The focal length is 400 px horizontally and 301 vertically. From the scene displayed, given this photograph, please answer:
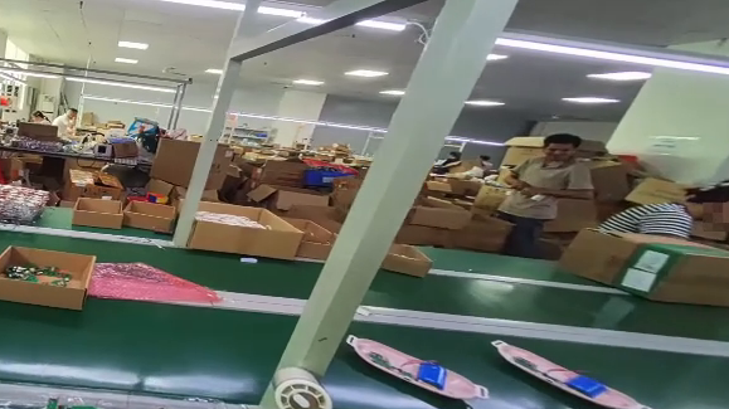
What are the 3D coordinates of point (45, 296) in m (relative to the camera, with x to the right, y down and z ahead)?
(-0.536, 0.251, 0.613)

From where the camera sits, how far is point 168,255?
1.15m

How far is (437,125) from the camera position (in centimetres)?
51.5

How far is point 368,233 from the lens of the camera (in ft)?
1.76

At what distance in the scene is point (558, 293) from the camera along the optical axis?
8.538ft

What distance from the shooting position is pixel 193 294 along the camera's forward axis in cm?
90.1

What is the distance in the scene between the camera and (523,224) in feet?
20.81

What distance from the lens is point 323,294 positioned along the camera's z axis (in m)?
0.57

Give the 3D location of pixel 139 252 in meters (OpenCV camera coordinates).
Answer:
(-0.581, 0.205, 1.105)

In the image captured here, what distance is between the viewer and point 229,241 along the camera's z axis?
1.26m

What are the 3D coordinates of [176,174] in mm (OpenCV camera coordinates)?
(-1221, -298, 2919)

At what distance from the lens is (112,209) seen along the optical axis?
52.53 inches

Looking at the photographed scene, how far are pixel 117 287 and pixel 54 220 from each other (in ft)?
1.83

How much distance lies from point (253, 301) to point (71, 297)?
0.46 metres
